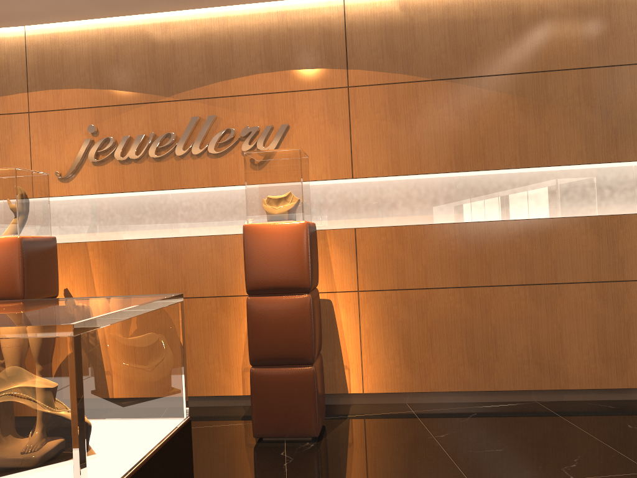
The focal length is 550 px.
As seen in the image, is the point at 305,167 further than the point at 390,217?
No

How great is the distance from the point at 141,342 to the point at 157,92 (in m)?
3.75

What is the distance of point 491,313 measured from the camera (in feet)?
14.3

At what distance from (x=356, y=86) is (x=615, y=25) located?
2.04 metres

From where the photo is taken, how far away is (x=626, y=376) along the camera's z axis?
4.26 m

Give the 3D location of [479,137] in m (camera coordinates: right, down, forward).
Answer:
(1.28, -0.81, 4.38)

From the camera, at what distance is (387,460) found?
11.1ft

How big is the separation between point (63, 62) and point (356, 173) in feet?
8.90

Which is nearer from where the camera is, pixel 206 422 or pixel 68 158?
pixel 206 422

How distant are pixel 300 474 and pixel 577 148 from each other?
3161mm

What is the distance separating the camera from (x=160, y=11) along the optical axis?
4546 mm

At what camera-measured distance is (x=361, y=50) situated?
4.48m

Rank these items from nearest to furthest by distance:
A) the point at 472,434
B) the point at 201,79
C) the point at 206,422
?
the point at 472,434
the point at 206,422
the point at 201,79

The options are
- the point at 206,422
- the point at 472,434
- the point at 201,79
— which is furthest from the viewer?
the point at 201,79

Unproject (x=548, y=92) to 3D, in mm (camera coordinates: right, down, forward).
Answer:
(1805, -1147, 4320)

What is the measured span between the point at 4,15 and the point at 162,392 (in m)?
4.31

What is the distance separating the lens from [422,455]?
11.2 ft

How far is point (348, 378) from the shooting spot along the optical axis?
4.50 meters

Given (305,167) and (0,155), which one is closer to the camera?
(305,167)

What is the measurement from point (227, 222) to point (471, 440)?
2.49m

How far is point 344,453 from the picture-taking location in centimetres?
351

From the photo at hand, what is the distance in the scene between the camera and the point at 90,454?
1.10 m

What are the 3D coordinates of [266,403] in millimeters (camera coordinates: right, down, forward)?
(-352, 1116, 3741)
